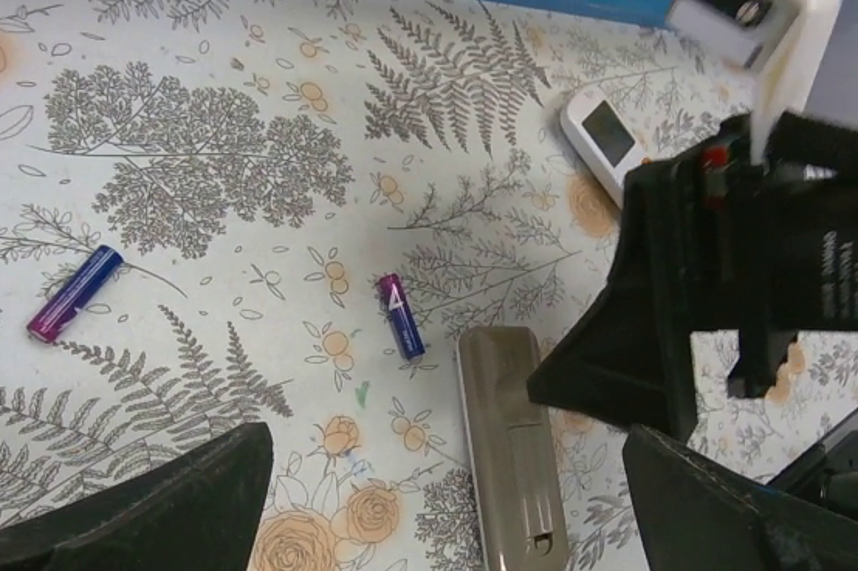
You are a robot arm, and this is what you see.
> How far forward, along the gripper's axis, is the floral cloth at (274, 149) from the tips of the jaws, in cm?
18.5
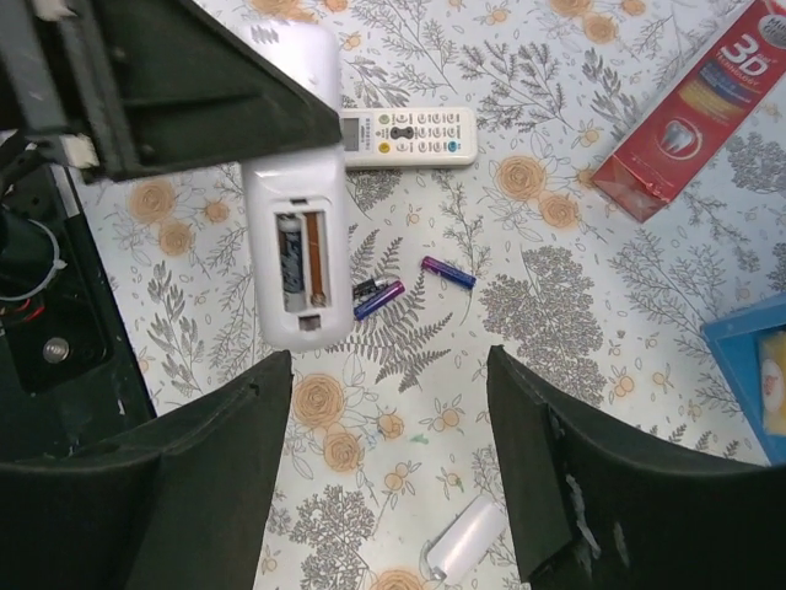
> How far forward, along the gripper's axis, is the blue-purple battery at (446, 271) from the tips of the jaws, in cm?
17.1
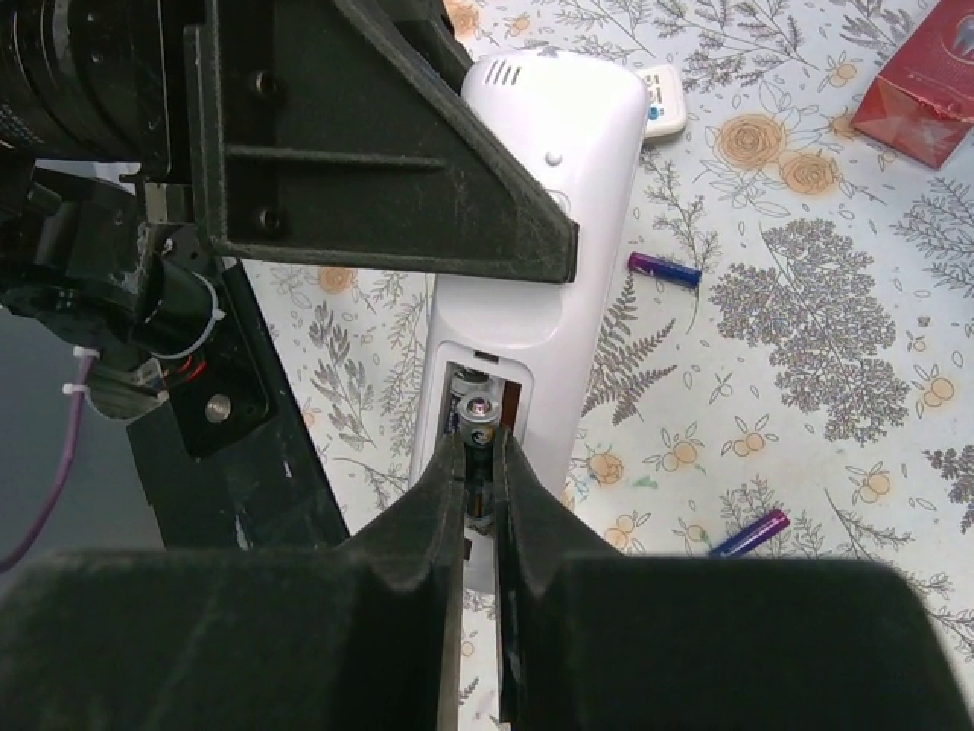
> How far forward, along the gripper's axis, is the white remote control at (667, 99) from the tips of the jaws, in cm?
28.1
